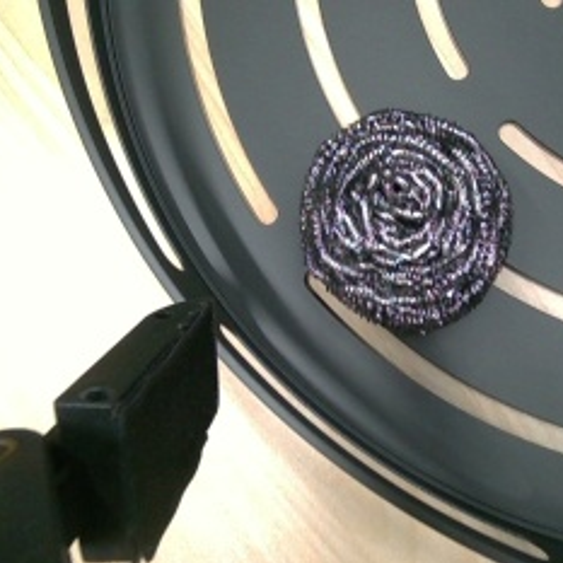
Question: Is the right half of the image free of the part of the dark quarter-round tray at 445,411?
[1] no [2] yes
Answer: 1

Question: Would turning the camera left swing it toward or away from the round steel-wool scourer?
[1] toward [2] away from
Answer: 2

